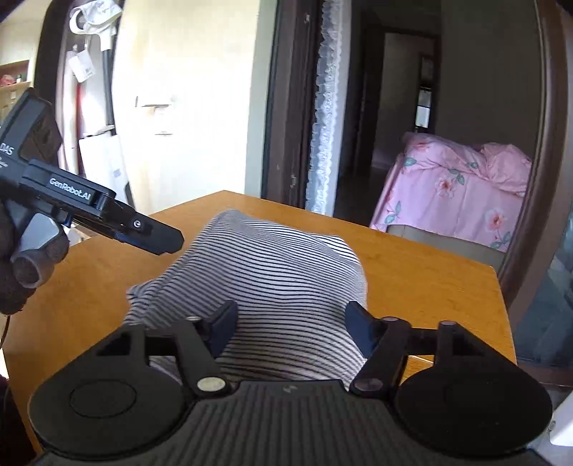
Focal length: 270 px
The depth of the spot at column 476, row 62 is 200.4 centimetres.
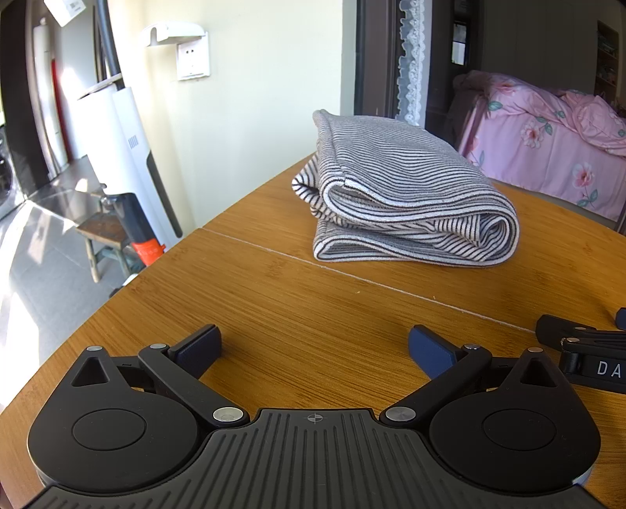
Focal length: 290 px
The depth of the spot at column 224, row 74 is 52.8 centimetres.
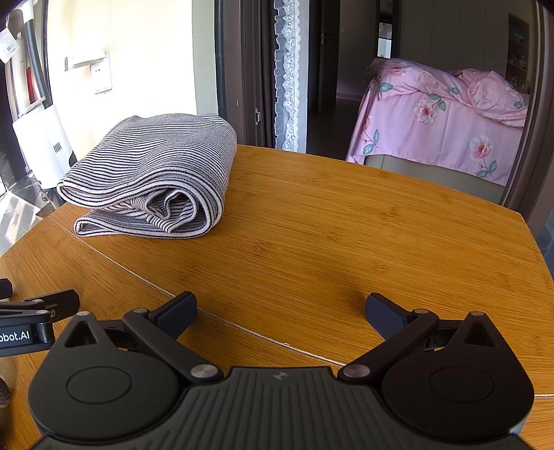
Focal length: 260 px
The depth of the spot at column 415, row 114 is 88.8 centimetres.
